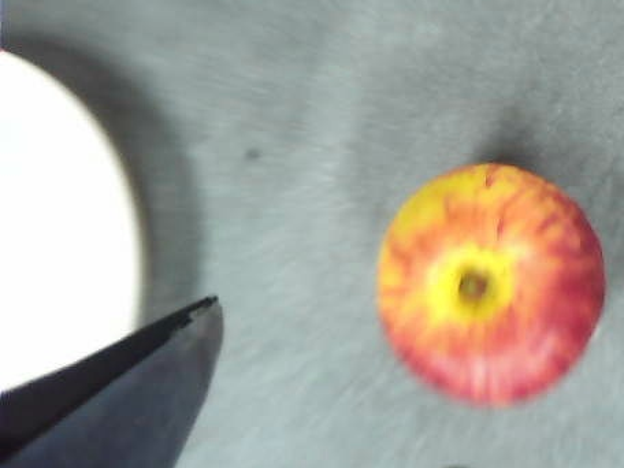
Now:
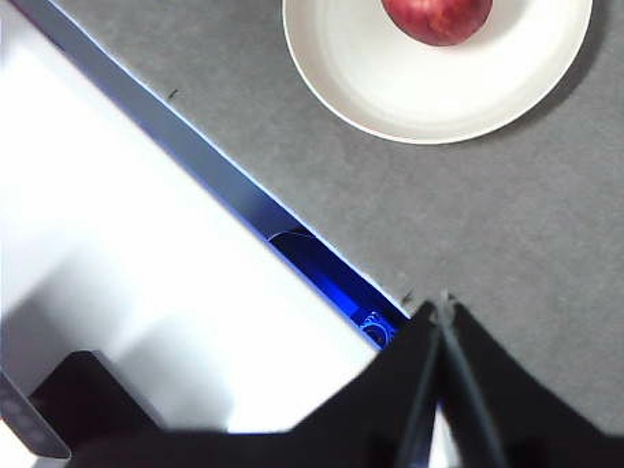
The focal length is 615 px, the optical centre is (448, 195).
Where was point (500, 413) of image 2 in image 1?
on the gripper
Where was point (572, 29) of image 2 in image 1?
[132, 259]
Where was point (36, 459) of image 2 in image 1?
out of view
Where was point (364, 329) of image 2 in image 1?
out of view
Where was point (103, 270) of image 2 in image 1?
out of view
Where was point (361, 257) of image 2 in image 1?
out of view
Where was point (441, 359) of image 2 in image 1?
on the gripper
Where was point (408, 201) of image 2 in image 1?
out of view
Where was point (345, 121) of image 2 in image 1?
out of view
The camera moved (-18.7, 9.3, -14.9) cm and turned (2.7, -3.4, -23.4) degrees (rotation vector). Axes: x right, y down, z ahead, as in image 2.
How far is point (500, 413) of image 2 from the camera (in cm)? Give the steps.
In image 1: it moves with the camera, so can't triangulate
Depth by eye ≈ 7.7 cm
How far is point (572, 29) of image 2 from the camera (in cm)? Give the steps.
In image 1: (132, 259)
Lens distortion: small
Corrected for the turn = (132, 259) rotated by (-2.7, 3.4, 23.4) degrees = (170, 165)
Shift in x = 170 - 572 = -402 px
Pixels from centre = 170 - 448 = -278 px
Depth = (focal length * move right - pixels from centre * move ahead) / shift = (615 * (-18.7) - (-278) * (-14.9)) / (-402) = (-11500.5 - 4142.2) / (-402) = -15642.7 / (-402) = 38.9 cm
